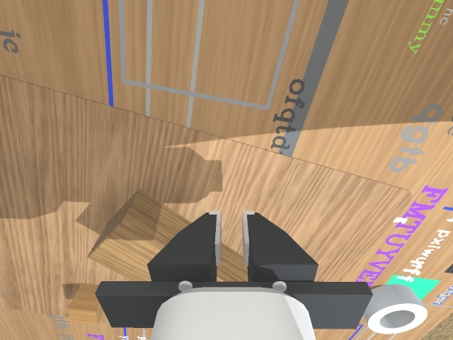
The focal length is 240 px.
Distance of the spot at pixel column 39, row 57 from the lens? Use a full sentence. The spot at pixel column 39, row 57 lies at roughly 13.4 centimeters from the camera.
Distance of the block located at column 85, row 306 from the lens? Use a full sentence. The block located at column 85, row 306 lies at roughly 21.9 centimeters from the camera.
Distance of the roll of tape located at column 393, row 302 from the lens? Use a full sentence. The roll of tape located at column 393, row 302 lies at roughly 22.3 centimeters from the camera.
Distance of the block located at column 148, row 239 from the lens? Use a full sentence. The block located at column 148, row 239 lies at roughly 15.5 centimeters from the camera.
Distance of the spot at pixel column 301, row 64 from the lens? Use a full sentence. The spot at pixel column 301, row 64 lies at roughly 13.5 centimeters from the camera.
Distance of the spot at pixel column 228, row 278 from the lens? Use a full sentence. The spot at pixel column 228, row 278 lies at roughly 18.3 centimeters from the camera.
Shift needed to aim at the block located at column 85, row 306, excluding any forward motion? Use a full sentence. Getting the TCP in line with the block located at column 85, row 306 takes 12.9 centimeters to the left and 12.0 centimeters down.
